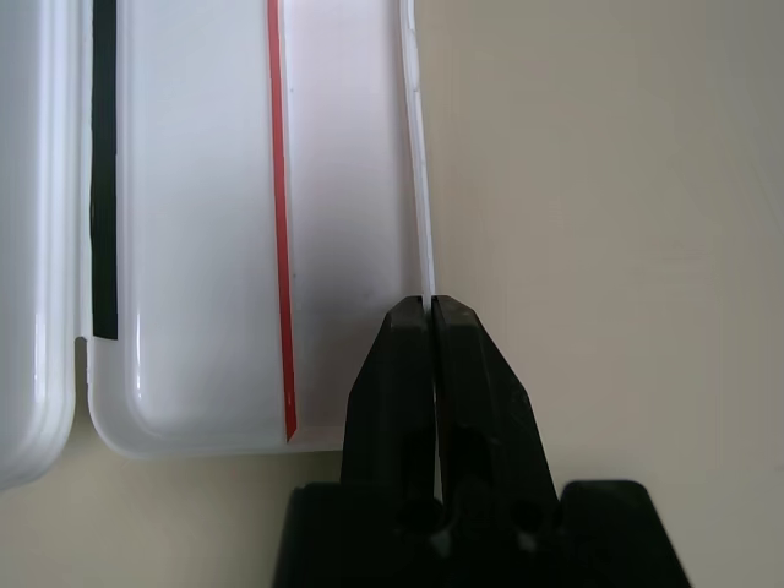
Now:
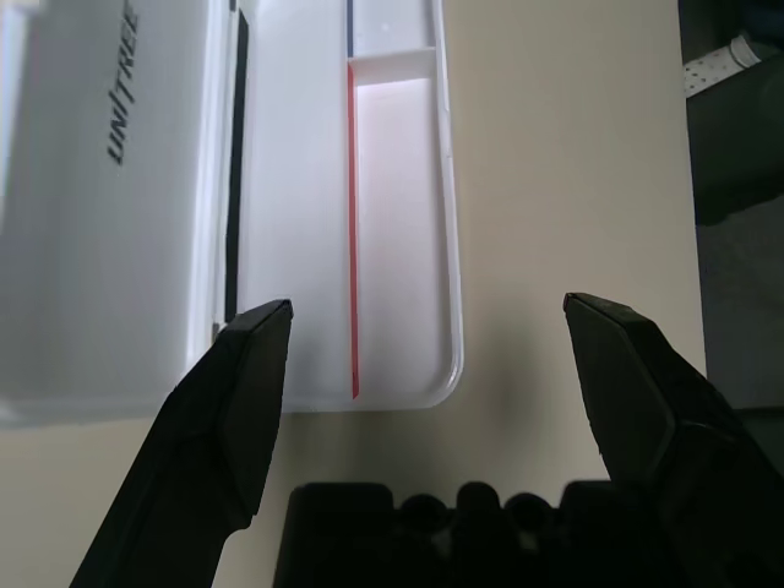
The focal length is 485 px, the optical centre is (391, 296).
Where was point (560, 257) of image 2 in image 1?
[722, 347]
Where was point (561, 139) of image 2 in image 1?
[744, 177]
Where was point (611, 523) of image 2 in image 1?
on the gripper
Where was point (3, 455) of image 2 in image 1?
out of view
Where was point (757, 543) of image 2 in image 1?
on the gripper
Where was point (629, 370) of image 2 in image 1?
on the gripper
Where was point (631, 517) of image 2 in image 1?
on the gripper
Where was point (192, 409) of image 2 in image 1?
on the gripper
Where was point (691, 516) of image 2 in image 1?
on the gripper
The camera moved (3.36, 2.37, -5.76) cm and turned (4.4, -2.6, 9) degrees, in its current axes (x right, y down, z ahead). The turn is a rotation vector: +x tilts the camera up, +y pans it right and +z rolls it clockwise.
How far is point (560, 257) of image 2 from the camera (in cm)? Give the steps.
In image 1: (722, 347)
Lens distortion: small
Corrected for the turn = (722, 347) rotated by (-4.4, 2.6, -9) degrees = (765, 331)
Shift in x = 765 - 560 = 205 px
Pixels from centre = 765 - 391 = 374 px
Depth = (focal length * move right - pixels from centre * move ahead) / shift = (485 * 3.36 - 374 * (-5.76)) / 205 = (1629.6 - (-2154.24)) / 205 = 3783.84 / 205 = 18.5 cm
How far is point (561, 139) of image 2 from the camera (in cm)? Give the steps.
In image 1: (744, 177)
Lens distortion: small
Corrected for the turn = (744, 177) rotated by (-4.4, 2.6, -9) degrees = (750, 157)
Shift in x = 750 - 561 = 189 px
Pixels from centre = 750 - 391 = 359 px
Depth = (focal length * move right - pixels from centre * move ahead) / shift = (485 * 3.36 - 359 * (-5.76)) / 189 = (1629.6 - (-2067.84)) / 189 = 3697.44 / 189 = 19.6 cm
